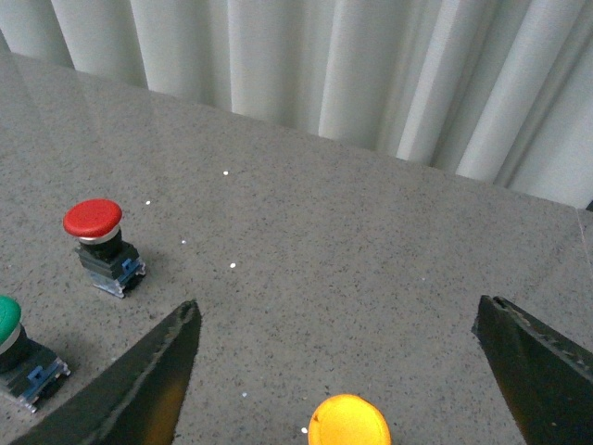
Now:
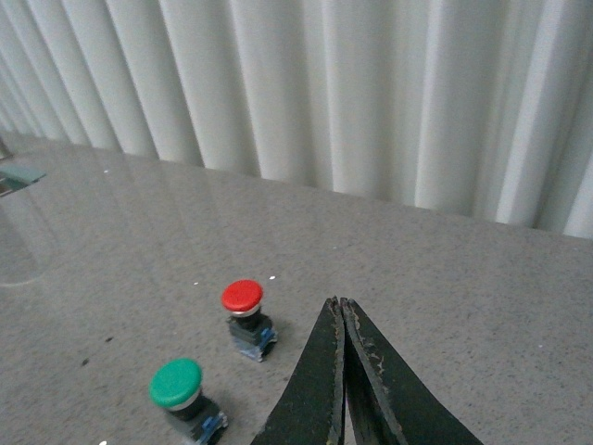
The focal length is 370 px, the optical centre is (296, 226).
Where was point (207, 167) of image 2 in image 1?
[78, 69]
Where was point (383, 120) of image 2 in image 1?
[290, 33]
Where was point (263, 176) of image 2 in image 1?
[150, 88]
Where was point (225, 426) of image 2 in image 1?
[68, 374]
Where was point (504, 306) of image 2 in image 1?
[395, 240]
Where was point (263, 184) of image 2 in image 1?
[149, 97]
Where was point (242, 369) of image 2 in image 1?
[98, 307]
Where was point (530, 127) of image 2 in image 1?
[439, 56]
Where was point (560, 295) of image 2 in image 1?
[446, 231]
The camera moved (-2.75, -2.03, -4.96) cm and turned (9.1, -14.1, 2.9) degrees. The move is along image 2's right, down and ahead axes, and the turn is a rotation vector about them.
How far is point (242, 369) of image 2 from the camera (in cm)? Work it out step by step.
Match in image 1: (98, 307)
Lens distortion: small
With the camera's turn undone = (98, 307) rotated by (-9.1, 14.1, -2.9) degrees = (202, 368)
Disparity in x = 202 - 242 = -40 px
Pixels from centre = 202 - 296 = -94 px
Depth = (focal length × move right - pixels from centre × move ahead) / disparity = (370 × (-2.75) - (-94) × (-4.96)) / (-40) = (-1017.5 - 466.24) / (-40) = -1483.74 / (-40) = 37.1 cm
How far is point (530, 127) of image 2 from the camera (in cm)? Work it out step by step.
Match in image 1: (439, 56)
Lens distortion: small
With the camera's turn undone = (439, 56) rotated by (-9.1, 14.1, -2.9) degrees = (535, 96)
Disparity in y = 96 - 127 = -31 px
Pixels from centre = 96 - 226 = -130 px
Depth = (focal length × move down - pixels from centre × move ahead) / disparity = (370 × (-2.03) - (-130) × (-4.96)) / (-31) = (-751.1 - 644.8) / (-31) = -1395.9 / (-31) = 45.0 cm
